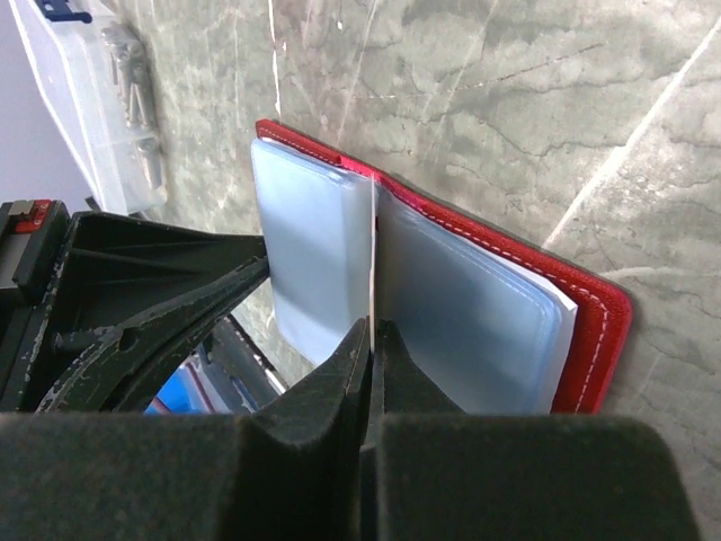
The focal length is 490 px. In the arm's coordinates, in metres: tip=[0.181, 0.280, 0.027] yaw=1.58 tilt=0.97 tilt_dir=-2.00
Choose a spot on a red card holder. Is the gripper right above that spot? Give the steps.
Red card holder: at (603, 320)
Spot straight below the gripper: (420, 310)
Offset right in the picture ≈ 0.059 m
Offset up in the picture ≈ 0.029 m (as if seen from straight overhead; perspective puts the point's pixel below the landing spot)
Picture right, in the arm's axes = (cos(yaw), sin(yaw)) = (cos(1.58), sin(1.58)) = (-0.009, 1.000)
Picture up, in the arm's axes = (-sin(yaw), cos(yaw)) = (-1.000, -0.009)
Move = offset right × picture right + offset up × picture up = 0.059 × (-0.009, 1.000) + 0.029 × (-1.000, -0.009) = (-0.030, 0.059) m
Target = tip + move = (0.181, 0.280) + (-0.030, 0.059) = (0.151, 0.339) m
Length of the move = √((-0.030)² + 0.059²) = 0.066 m
Lined up (within 0.02 m)? 0.066 ≥ 0.02, so no
